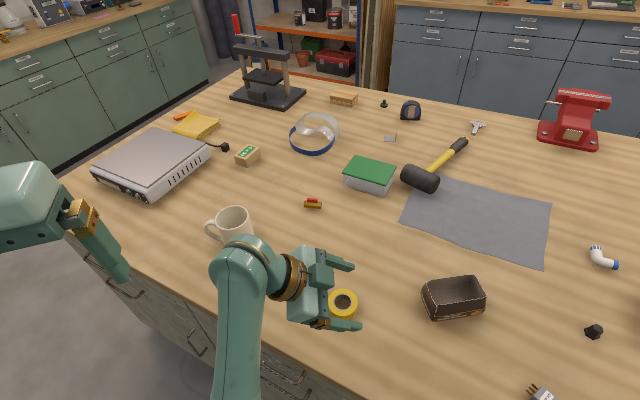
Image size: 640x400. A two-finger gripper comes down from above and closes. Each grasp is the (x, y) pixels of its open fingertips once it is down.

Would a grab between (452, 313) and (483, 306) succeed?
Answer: No

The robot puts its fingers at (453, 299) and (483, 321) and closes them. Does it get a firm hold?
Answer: Yes

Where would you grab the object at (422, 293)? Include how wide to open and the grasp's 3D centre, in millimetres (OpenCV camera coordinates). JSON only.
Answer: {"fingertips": [[447, 298], [478, 323]], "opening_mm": 69, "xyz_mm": [283, 220, 651]}

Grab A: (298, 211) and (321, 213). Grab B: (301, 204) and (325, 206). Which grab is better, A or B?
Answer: B

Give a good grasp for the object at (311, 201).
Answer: [[298, 204], [327, 206]]

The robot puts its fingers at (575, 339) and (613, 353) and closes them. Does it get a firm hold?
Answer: No

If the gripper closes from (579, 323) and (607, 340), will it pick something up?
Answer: Yes

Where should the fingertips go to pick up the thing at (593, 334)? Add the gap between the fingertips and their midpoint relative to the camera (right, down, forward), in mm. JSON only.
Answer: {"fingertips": [[574, 329], [611, 341]], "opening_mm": 59, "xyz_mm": [515, 255, 620]}

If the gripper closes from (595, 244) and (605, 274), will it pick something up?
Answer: Yes

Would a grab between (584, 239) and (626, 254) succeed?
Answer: No

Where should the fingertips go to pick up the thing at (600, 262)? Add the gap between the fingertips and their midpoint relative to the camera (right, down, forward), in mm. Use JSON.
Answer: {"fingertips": [[583, 255], [622, 266]], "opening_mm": 73, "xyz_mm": [633, 137, 735]}

